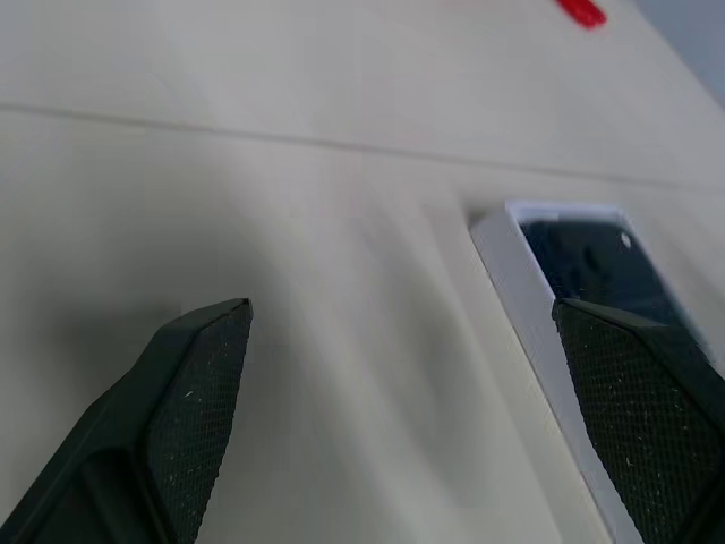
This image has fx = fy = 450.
Q: Distance of the surface at 271,220 from the lens? [cm] Just the number.
A: 14.1
Q: What is the distance between the camera and the surface at 36,257? [cm] Just the number.
A: 10.2
Q: Depth reading at the surface at 395,509? [cm] Just the number.
A: 11.2
Q: Between the surface at 395,509 and the surface at 271,220, how far is it? [cm] Just the number.
A: 9.0
Q: between the surface at 278,244 and the surface at 608,466 which is further from camera
A: surface at 278,244
